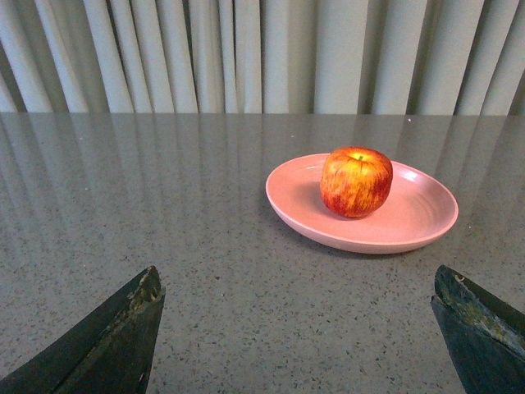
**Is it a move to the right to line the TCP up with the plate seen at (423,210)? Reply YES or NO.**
YES

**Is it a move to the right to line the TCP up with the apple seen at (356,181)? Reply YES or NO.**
YES

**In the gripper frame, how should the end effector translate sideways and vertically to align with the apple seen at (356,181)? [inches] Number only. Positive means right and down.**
(3.1, 2.6)

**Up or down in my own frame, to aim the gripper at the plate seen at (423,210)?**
down

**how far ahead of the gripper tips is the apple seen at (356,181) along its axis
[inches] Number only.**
7.6

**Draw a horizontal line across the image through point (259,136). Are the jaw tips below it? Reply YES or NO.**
YES

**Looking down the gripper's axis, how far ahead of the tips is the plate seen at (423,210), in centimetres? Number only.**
21.9

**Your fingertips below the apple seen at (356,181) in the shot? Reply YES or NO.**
YES

